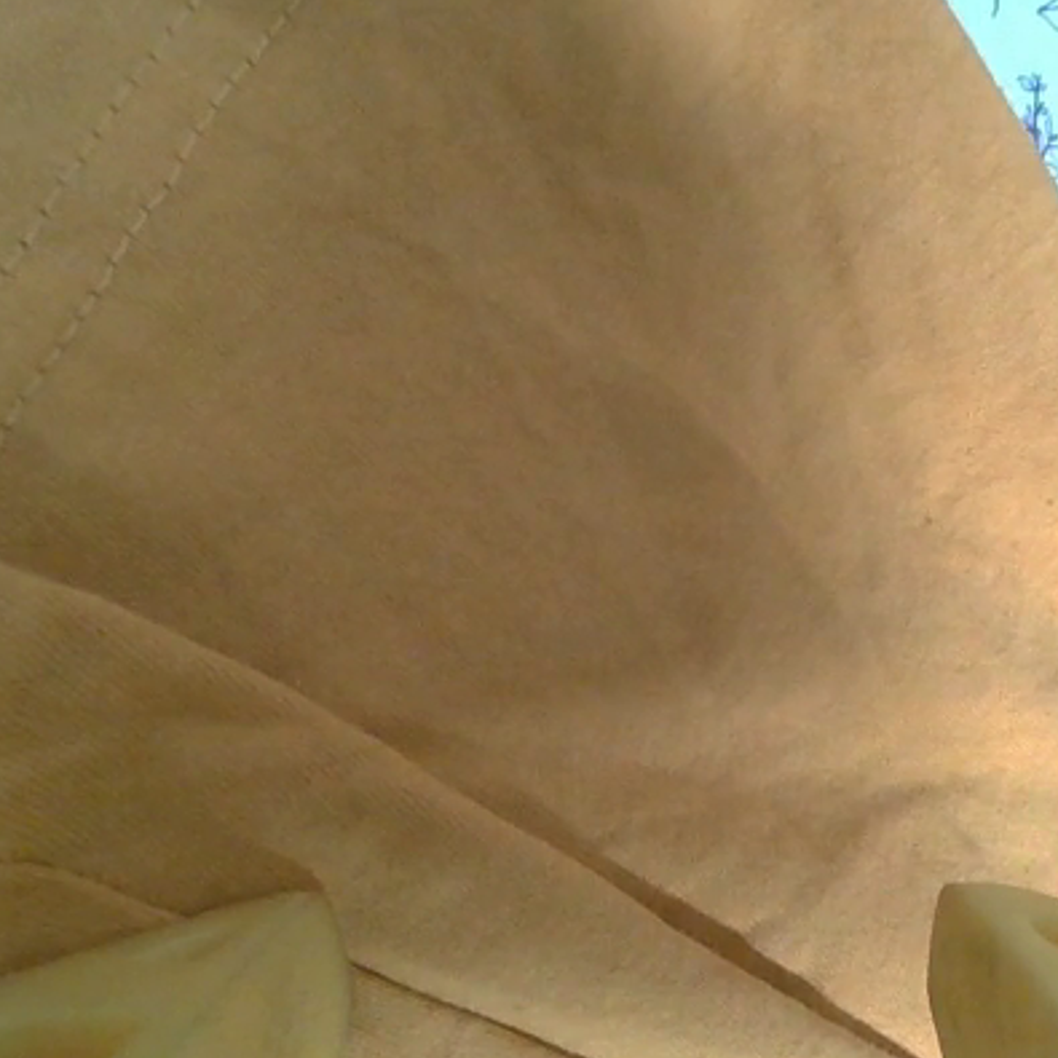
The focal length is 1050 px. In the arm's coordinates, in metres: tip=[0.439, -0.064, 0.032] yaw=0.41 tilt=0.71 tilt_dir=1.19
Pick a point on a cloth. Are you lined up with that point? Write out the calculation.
Cloth: pixel (413, 411)
Going straight down, the gripper lands at: (576, 906)
Gap right in the image ≈ -0.015 m
Gap up in the image ≈ 0.048 m
Image right, in the arm's axes = (cos(yaw), sin(yaw)) = (cos(0.41), sin(0.41)) = (0.917, 0.399)
Image up, in the arm's axes = (-sin(yaw), cos(yaw)) = (-0.399, 0.917)
Move = gap right · image right + gap up · image up = -0.015 · (0.917, 0.399) + 0.048 · (-0.399, 0.917) = (-0.033, 0.038) m
New position = tip + move = (0.439, -0.064) + (-0.033, 0.038) = (0.406, -0.026) m
Length of the move = √((-0.033)² + 0.038²) = 0.050 m
Lined up (within 0.02 m)? 0.050 ≥ 0.02, so no
